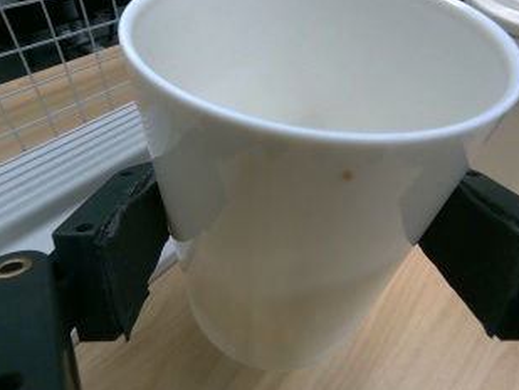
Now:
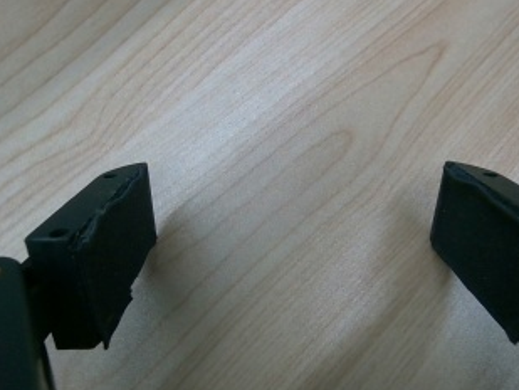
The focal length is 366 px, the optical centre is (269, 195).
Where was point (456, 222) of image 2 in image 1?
on the gripper
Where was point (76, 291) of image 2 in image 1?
on the gripper
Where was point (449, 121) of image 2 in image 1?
out of view
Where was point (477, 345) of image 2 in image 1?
out of view
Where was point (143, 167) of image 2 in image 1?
on the gripper
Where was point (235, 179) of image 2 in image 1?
out of view
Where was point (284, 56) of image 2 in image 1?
out of view
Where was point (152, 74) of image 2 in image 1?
out of view
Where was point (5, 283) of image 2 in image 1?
on the gripper
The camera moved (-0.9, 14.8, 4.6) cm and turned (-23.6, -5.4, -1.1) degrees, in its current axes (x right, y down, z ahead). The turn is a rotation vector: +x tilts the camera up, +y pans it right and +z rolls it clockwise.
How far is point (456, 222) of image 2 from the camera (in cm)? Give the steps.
Same point in image 1: it moves with the camera, so can't triangulate
Depth ≈ 8.2 cm
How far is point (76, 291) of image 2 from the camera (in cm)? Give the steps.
Same point in image 1: it moves with the camera, so can't triangulate
Depth ≈ 6.5 cm
